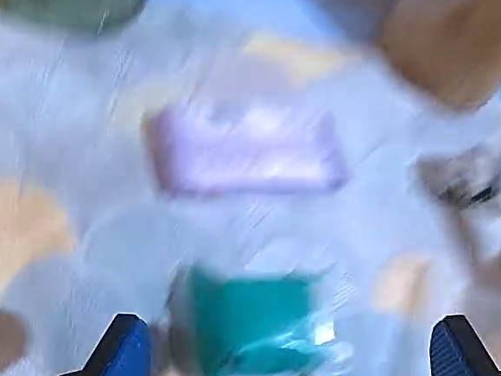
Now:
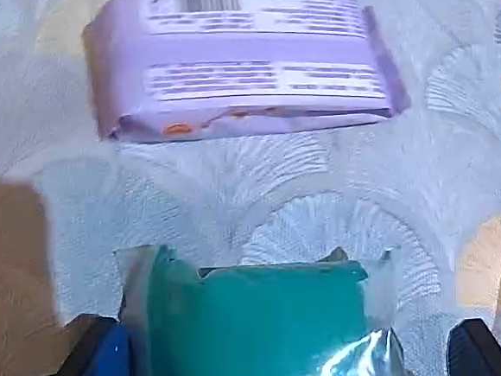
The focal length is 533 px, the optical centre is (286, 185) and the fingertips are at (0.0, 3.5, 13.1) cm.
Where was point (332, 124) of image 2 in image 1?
[299, 192]
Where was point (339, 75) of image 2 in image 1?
[306, 164]
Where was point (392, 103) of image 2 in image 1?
[336, 181]
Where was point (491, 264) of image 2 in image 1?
[397, 284]
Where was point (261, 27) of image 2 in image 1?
[260, 133]
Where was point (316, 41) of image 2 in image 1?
[293, 143]
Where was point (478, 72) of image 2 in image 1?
[398, 157]
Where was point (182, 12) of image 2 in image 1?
[214, 120]
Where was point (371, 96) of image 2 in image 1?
[325, 177]
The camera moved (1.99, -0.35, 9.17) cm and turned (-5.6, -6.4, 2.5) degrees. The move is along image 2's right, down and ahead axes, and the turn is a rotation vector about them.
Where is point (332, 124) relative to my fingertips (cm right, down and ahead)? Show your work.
Match in image 1: (299, 192)
Lens distortion: small
Without the rotation = (299, 192) rotated by (5.6, 6.4, -2.5) degrees = (358, 138)
Parallax in x = 358 - 332 = 26 px
Pixels from centre = 358 - 286 = 72 px
Depth = (focal length * move right - pixels from centre * move ahead) / parallax = (533 * 1.99 - 72 * 9.17) / 26 = (1060.67 - 660.24) / 26 = 400.43 / 26 = 15.4 cm
Right of the camera = (x - centre x) * depth / focal length = (332 - 286) * 15.4 / 533 = 1.3 cm
Down from the camera = (y - centre y) * depth / focal length = (124 - 185) * 15.4 / 533 = -1.8 cm
Offset = (right, down, depth) - fingertips = (1.3, -1.8, 15.4) - (0.0, 3.5, 13.1) = (1.3, -5.3, 2.3) cm
Is that point where the fingertips would close? no
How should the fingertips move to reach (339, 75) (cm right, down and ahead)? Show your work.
Match in image 1: (306, 164)
Lens distortion: small
Without the rotation = (306, 164) rotated by (5.6, 6.4, -2.5) degrees = (364, 109)
Parallax in y = 109 - 75 = 34 px
Pixels from centre = 109 - 185 = -76 px
Depth = (focal length * move down - pixels from centre * move ahead) / parallax = (533 * (-0.35) - (-76) * 9.17) / 34 = (-186.55 - (-696.92)) / 34 = 510.37 / 34 = 15.0 cm
Right of the camera = (x - centre x) * depth / focal length = (339 - 286) * 15.0 / 533 = 1.5 cm
Down from the camera = (y - centre y) * depth / focal length = (75 - 185) * 15.0 / 533 = -3.1 cm
Offset = (right, down, depth) - fingertips = (1.5, -3.1, 15.0) - (0.0, 3.5, 13.1) = (1.5, -6.6, 1.9) cm
Is that point where the fingertips would close? no
